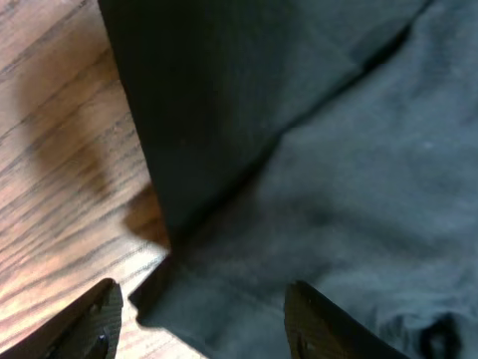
Q: For the quickest grab of the grey garment @ column 376, row 213, should the gripper parked at the right or left edge of the picture be used?
A: right
Q: Scanning the photo from its left edge to its right, does the centre come before or after the cloth @ column 328, row 111?
A: before
Q: Were the photo reflected across its horizontal midline, where would the cloth @ column 328, row 111 end up, right or left?
A: right
